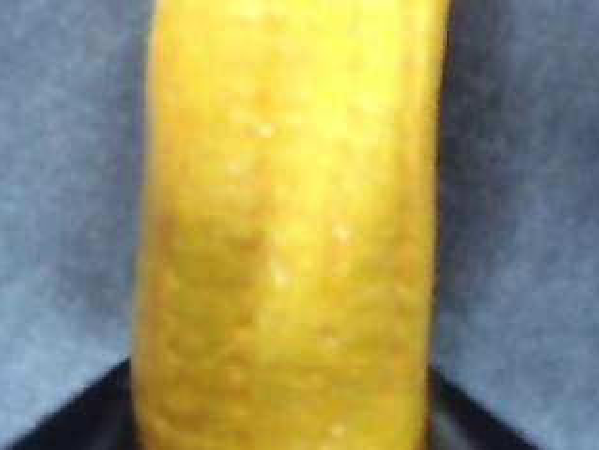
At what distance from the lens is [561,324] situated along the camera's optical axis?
0.453ft

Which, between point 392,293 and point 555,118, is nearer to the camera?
point 392,293

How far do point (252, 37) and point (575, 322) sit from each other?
2.93 inches

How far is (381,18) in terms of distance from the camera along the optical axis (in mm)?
96

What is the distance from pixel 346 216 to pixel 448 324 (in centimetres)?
5.0

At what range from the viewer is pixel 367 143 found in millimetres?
96

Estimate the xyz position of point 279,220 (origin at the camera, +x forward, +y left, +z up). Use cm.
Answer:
(9.5, 0.2, 0.1)

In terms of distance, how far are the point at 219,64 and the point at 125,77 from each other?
46mm

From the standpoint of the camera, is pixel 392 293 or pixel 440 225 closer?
pixel 392 293

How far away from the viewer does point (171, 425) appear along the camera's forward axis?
0.10 metres

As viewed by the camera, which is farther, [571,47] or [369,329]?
[571,47]

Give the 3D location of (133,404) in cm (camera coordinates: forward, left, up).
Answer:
(10.5, 2.0, -2.2)

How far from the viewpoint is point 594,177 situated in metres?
0.13

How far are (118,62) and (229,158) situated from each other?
4.9 cm

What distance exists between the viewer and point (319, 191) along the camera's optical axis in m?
0.10

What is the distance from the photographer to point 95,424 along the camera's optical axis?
0.10 m

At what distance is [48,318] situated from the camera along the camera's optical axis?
5.69 inches

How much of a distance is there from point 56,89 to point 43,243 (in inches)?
1.00

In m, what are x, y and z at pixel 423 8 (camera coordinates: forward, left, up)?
(0.099, -0.014, 0.025)

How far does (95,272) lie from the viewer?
14.3 cm

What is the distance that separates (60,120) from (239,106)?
5.4 centimetres
